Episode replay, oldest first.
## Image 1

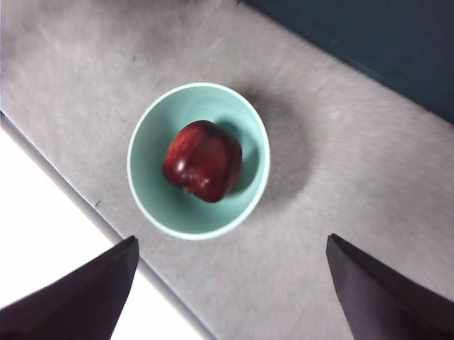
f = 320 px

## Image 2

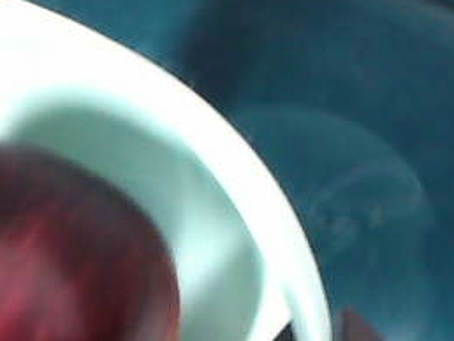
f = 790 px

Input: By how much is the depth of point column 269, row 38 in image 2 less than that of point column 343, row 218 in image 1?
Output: 0.034 m
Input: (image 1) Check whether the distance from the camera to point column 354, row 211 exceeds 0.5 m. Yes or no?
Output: No
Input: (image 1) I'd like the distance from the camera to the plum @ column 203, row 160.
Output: 0.249 m
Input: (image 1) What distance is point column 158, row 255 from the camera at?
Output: 0.309 m
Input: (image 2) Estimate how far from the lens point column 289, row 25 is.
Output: 0.221 m
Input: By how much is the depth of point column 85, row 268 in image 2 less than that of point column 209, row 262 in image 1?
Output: 0.167 m
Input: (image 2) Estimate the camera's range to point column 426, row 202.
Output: 0.210 m
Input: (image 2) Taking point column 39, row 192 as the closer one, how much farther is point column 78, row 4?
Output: 0.111 m
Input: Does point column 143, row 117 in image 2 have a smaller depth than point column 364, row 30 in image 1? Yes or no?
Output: Yes
